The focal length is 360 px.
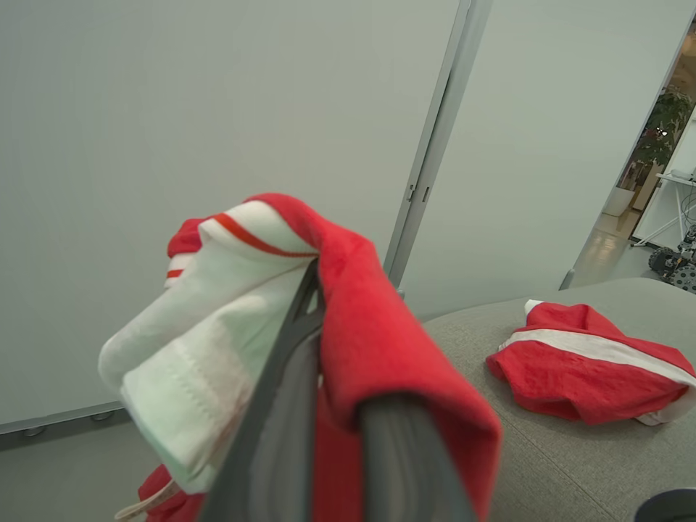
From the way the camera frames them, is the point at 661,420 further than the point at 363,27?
No

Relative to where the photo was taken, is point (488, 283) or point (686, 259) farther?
point (686, 259)

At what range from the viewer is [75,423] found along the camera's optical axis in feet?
1.964

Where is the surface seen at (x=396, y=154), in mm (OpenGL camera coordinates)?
(95, 208, -686)

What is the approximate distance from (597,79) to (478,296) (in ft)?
2.192

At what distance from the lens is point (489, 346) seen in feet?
1.687

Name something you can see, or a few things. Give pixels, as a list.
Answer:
- clothing (370,341)

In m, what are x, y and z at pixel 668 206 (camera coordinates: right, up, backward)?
(2.928, 0.500, -3.279)

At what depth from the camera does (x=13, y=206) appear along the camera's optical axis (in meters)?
0.382

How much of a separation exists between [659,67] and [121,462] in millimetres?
1734

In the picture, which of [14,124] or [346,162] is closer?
[14,124]

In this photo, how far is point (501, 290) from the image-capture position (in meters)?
1.175

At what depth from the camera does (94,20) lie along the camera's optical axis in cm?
34.8

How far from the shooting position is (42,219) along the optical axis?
40.6cm

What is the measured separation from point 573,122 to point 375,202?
0.663 m

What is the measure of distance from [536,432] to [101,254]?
0.587 m

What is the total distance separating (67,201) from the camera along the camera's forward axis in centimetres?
41.3

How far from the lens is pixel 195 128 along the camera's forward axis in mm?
461
